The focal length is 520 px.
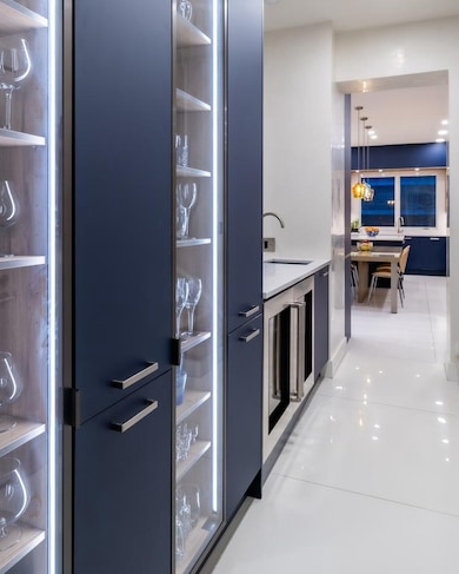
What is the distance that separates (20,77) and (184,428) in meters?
1.23

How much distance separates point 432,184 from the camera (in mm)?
11998

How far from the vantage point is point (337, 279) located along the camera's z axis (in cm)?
467

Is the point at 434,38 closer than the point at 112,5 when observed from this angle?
No

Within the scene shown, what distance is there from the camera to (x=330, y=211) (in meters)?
4.24

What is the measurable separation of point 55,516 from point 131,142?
846 millimetres

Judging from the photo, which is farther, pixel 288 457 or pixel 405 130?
pixel 405 130

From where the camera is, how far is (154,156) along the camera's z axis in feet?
4.50

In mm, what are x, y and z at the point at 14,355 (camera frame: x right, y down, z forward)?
(-444, 139, 1067)

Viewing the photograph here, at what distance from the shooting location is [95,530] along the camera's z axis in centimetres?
119

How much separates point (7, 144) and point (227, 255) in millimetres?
1056

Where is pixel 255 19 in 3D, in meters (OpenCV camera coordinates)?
(0.11, -1.16, 2.19)

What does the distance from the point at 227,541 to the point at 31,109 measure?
1798 mm

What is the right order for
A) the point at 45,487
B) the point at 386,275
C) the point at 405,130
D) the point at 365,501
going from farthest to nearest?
the point at 405,130 > the point at 386,275 > the point at 365,501 > the point at 45,487

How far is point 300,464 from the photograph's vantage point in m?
2.83

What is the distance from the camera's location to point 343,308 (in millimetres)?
4967

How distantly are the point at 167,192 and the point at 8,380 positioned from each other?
26.3 inches

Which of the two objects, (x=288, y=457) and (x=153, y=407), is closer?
(x=153, y=407)

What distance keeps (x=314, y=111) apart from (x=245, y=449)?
9.66ft

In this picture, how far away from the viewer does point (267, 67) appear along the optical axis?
14.2ft

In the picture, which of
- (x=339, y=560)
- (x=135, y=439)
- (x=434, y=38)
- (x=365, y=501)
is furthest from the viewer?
(x=434, y=38)

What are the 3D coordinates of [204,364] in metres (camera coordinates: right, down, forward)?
(-0.09, 0.27, 1.88)

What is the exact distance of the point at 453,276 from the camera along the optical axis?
4264 millimetres
